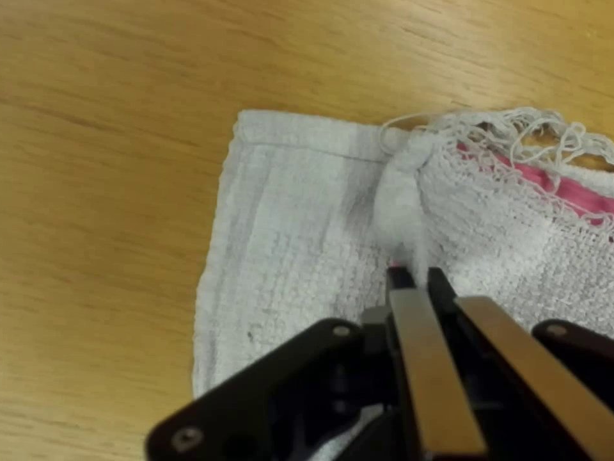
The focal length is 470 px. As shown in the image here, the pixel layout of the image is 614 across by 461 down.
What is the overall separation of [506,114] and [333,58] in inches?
2.59

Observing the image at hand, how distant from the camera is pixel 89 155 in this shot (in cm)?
17.2

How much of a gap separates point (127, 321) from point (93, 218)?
0.042 m

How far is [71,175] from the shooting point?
6.82 inches

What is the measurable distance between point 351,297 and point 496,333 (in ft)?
0.244

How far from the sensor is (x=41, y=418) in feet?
0.633

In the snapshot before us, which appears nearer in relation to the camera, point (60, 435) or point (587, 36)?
point (587, 36)

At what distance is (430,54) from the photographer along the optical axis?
0.168m

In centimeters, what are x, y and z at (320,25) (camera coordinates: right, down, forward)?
(0.5, -7.2, 16.5)

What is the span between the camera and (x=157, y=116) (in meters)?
0.170

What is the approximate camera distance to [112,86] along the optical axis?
0.549 feet

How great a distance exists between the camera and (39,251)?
0.179 metres

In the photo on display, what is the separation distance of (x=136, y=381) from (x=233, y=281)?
0.058m

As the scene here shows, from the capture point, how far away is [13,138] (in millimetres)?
170

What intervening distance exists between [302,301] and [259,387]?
0.087m

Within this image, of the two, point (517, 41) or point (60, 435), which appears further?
point (60, 435)

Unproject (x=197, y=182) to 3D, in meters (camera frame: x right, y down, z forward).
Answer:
(-0.040, -0.018, 0.175)

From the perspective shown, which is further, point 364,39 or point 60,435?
point 60,435

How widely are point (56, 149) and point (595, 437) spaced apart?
0.178 meters

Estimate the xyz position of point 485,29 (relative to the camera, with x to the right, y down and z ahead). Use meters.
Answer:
(0.064, -0.072, 0.166)

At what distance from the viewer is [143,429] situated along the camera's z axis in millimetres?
195
